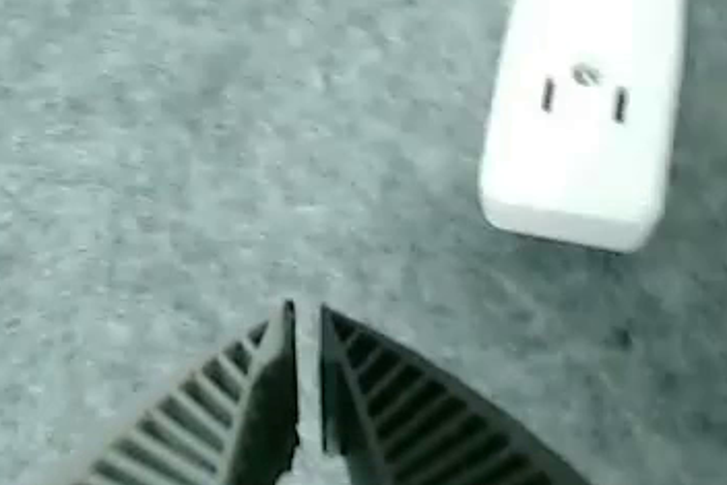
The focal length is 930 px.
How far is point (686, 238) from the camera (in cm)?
16.8
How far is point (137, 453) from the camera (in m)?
0.094
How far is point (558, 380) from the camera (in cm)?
16.7
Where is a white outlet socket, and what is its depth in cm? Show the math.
Location: (583, 104)
Opposite edges: (500, 66), (679, 97)
Apparent span = √((679 - 500)² + (97 - 66)²) = 182 px
True span ≈ 3.0 cm
Distance from the camera = focal length · true span / apparent span = 930 · 3.0 / 182 = 15.3 cm
